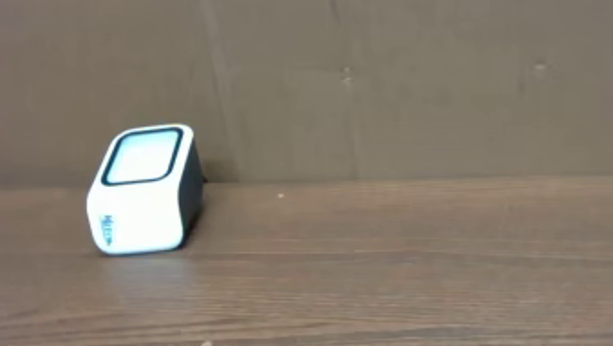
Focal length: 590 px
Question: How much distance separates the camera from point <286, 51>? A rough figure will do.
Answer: Depth: 63 centimeters.

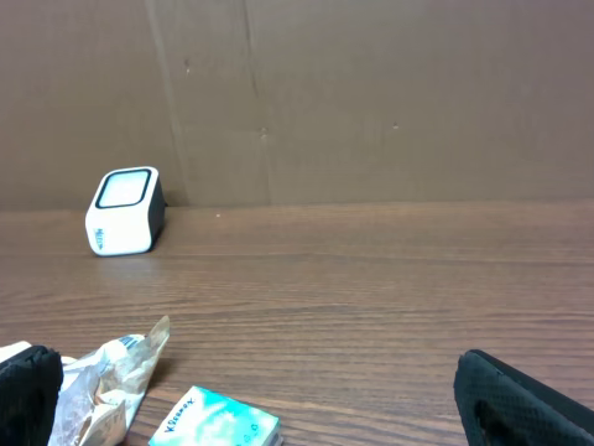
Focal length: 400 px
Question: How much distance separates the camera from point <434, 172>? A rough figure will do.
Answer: Depth: 59 centimeters.

